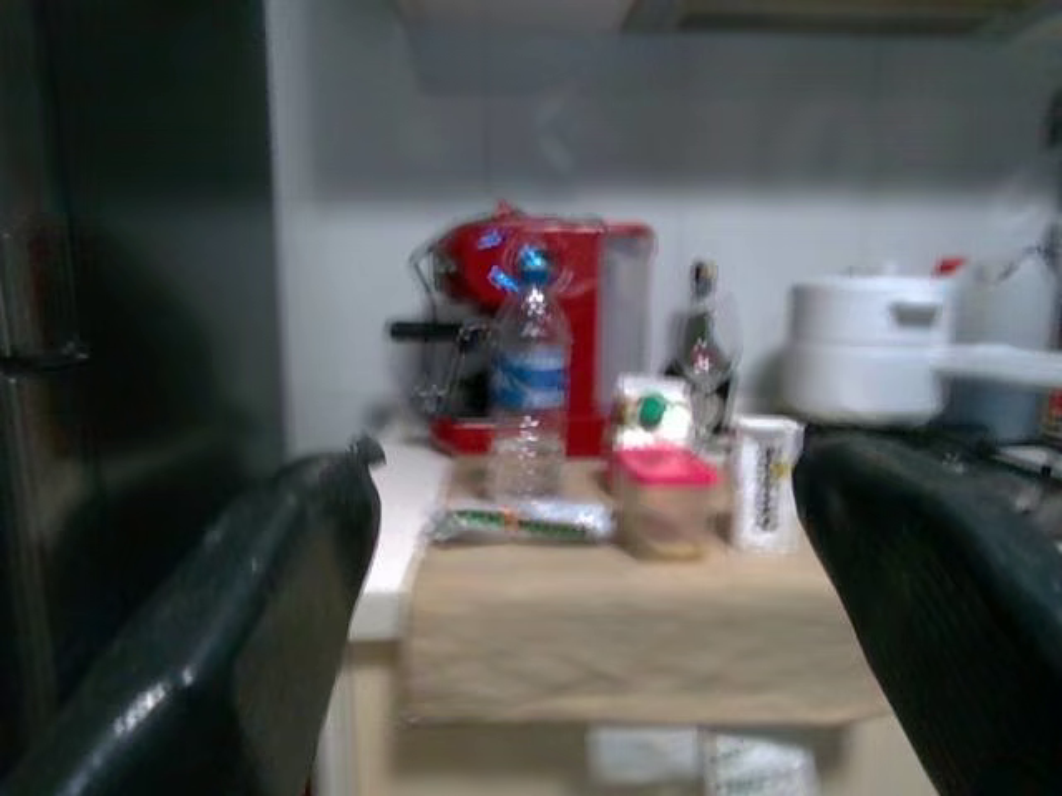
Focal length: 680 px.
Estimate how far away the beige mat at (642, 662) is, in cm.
43.6
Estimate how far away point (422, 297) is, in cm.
95.8
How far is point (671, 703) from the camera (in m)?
0.438
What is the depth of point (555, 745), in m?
0.472
